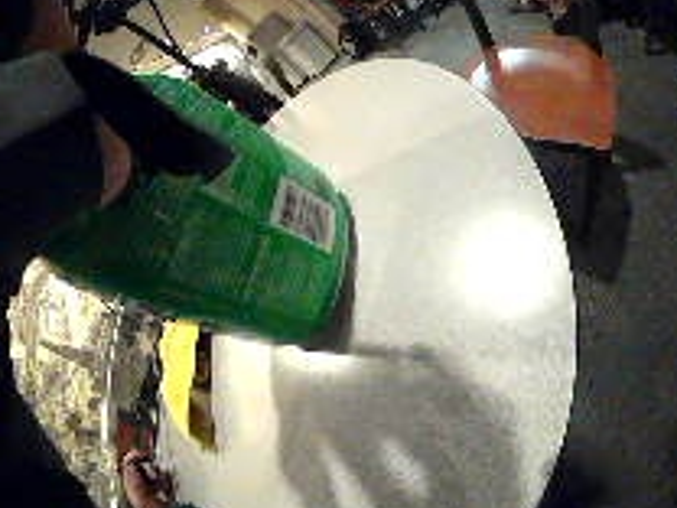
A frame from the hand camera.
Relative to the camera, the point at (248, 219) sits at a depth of 9.5 centimeters.
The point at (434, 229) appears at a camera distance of 11.0 centimeters.
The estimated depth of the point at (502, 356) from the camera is 7.2 centimeters.
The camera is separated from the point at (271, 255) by 10.3 centimeters.
